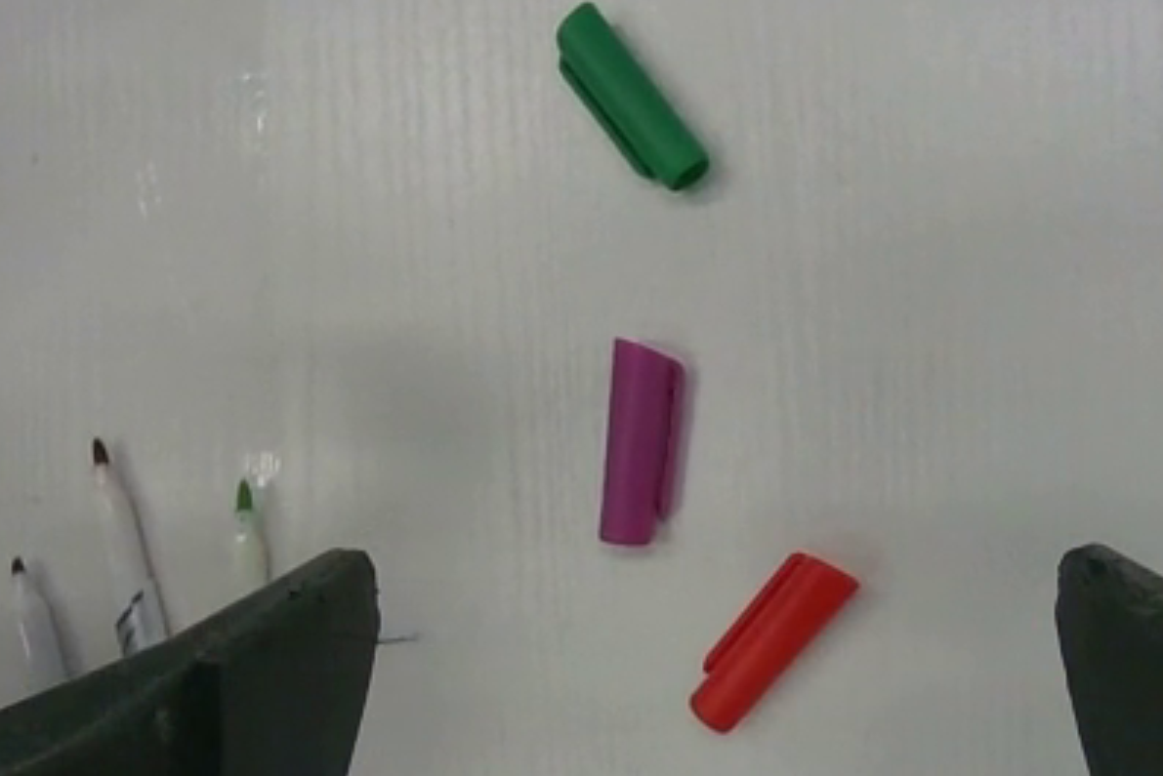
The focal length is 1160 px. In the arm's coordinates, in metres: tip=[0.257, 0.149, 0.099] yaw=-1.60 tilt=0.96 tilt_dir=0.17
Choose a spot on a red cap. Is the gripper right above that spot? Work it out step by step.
Red cap: at (809, 590)
Spot straight below the gripper: (831, 546)
Gap right in the picture: about -0.003 m
Gap up in the picture: about -0.008 m
Picture right, in the arm's axes = (cos(yaw), sin(yaw)) = (cos(-1.60), sin(-1.60)) = (-0.029, -1.000)
Picture up, in the arm's axes = (-sin(yaw), cos(yaw)) = (1.000, -0.029)
Move = gap right * picture right + gap up * picture up = -0.003 * (-0.029, -1.000) + (-0.008) * (1.000, -0.029) = (-0.008, 0.003) m
New position = tip + move = (0.257, 0.149) + (-0.008, 0.003) = (0.249, 0.152) m
Length of the move = sqrt((-0.008)^2 + 0.003^2) = 0.009 m
Lined up (within 0.02 m)? 0.009 < 0.02, so yes
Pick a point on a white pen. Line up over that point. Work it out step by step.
White pen: at (139, 595)
Spot straight below the gripper: (831, 546)
Gap right in the picture: about -0.161 m
Gap up in the picture: about -0.014 m
Picture right, in the arm's axes = (cos(yaw), sin(yaw)) = (cos(-1.60), sin(-1.60)) = (-0.029, -1.000)
Picture up, in the arm's axes = (-sin(yaw), cos(yaw)) = (1.000, -0.029)
Move = gap right * picture right + gap up * picture up = -0.161 * (-0.029, -1.000) + (-0.014) * (1.000, -0.029) = (-0.009, 0.161) m
New position = tip + move = (0.257, 0.149) + (-0.009, 0.161) = (0.248, 0.310) m
Length of the move = sqrt((-0.009)^2 + 0.161^2) = 0.161 m
Lined up to begin with (within 0.02 m)? 0.161 >= 0.02, so no
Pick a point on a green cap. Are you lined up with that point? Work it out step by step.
Green cap: at (602, 71)
Spot straight below the gripper: (831, 546)
Gap right in the picture: about -0.044 m
Gap up in the picture: about 0.096 m
Picture right, in the arm's axes = (cos(yaw), sin(yaw)) = (cos(-1.60), sin(-1.60)) = (-0.029, -1.000)
Picture up, in the arm's axes = (-sin(yaw), cos(yaw)) = (1.000, -0.029)
Move = gap right * picture right + gap up * picture up = -0.044 * (-0.029, -1.000) + 0.096 * (1.000, -0.029) = (0.097, 0.041) m
New position = tip + move = (0.257, 0.149) + (0.097, 0.041) = (0.354, 0.190) m
Length of the move = sqrt(0.097^2 + 0.041^2) = 0.105 m
Lined up (within 0.02 m)? 0.105 >= 0.02, so no
